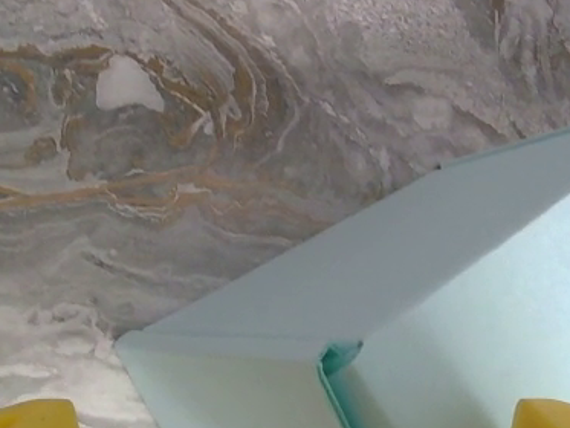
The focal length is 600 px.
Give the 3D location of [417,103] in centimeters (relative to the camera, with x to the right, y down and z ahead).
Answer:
(5.7, -4.7, 25.5)

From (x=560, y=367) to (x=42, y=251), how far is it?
0.435 ft

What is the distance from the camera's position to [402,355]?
0.319ft

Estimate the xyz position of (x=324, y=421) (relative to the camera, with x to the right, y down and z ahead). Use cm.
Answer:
(0.6, 3.4, 9.8)

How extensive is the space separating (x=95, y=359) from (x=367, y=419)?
0.336 feet

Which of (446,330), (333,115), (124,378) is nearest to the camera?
(446,330)

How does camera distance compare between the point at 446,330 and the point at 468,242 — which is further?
the point at 468,242

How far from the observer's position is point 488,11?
290mm

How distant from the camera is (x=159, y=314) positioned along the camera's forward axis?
18.2cm

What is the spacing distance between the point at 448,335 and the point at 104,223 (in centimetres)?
11.2

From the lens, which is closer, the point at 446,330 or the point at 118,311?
the point at 446,330

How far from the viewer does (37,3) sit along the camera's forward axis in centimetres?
17.5

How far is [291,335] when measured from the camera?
11.2cm

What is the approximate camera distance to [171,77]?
0.20 metres

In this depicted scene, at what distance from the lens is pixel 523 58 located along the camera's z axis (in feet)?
0.98

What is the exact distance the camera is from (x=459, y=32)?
0.905 ft

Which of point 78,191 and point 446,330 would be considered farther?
point 78,191

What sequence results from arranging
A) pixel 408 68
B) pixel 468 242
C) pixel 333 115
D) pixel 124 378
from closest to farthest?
1. pixel 468 242
2. pixel 124 378
3. pixel 333 115
4. pixel 408 68

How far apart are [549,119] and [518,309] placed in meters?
0.22

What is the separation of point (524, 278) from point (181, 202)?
110 mm

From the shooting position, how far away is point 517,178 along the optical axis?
17.1cm

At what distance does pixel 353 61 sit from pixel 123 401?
151mm

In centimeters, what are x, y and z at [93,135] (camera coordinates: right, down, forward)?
(-5.7, -2.4, 17.9)
